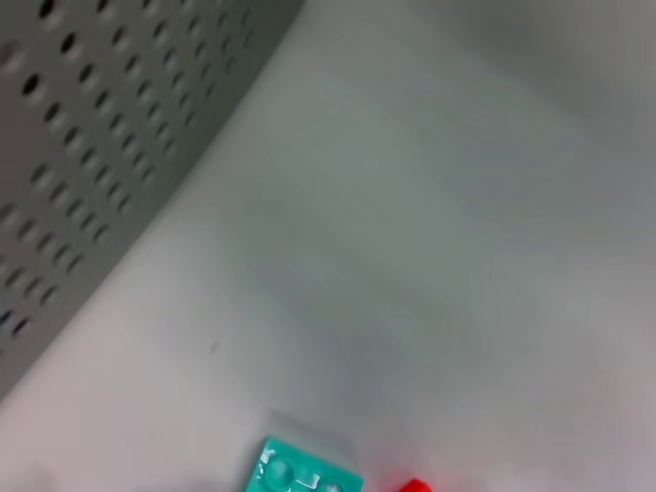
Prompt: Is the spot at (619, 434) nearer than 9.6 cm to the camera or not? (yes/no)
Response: No.

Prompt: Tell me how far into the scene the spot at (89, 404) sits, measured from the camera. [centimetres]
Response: Close to 19.2 cm.

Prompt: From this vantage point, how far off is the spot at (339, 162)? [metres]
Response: Somewhere near 0.215 m.

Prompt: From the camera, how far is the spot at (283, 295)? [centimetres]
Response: Somewhere near 20.3 cm.

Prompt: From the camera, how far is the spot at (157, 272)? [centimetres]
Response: Around 20.3 cm.

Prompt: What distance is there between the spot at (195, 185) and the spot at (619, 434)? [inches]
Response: Close to 6.2 in.

